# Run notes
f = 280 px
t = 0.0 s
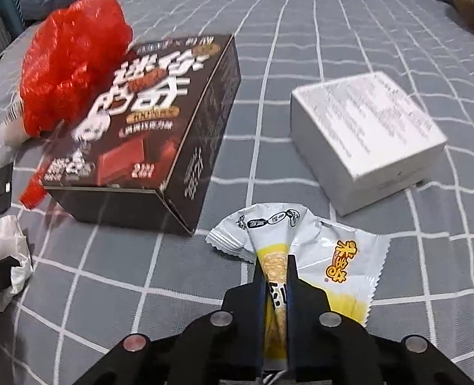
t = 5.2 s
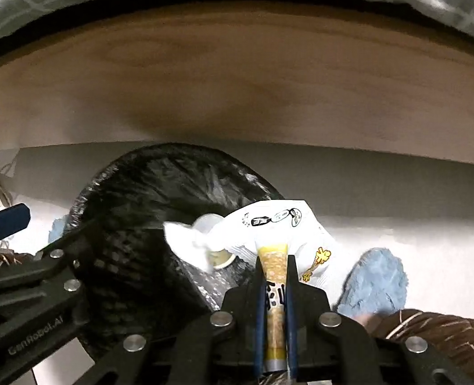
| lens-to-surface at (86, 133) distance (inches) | 10.8 |
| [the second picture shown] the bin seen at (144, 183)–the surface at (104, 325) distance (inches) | 7.2 |
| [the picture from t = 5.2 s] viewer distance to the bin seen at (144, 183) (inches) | 12.8 |
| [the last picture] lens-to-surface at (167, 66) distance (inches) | 6.4 |
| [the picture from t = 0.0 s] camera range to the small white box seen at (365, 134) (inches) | 5.1 |
